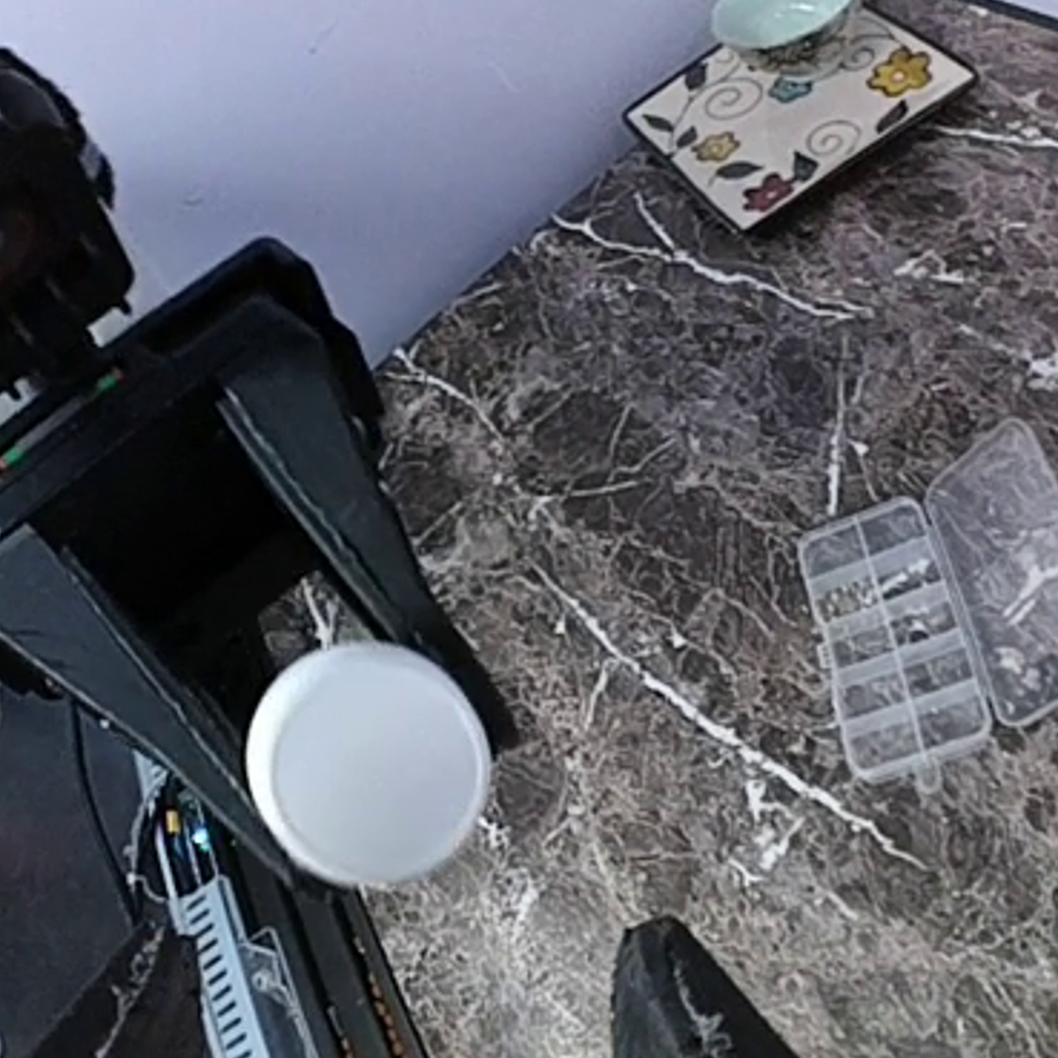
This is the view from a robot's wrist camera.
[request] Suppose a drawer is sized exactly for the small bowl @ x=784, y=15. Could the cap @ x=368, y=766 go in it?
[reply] Yes.
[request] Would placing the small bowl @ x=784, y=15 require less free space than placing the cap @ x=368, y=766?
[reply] No.
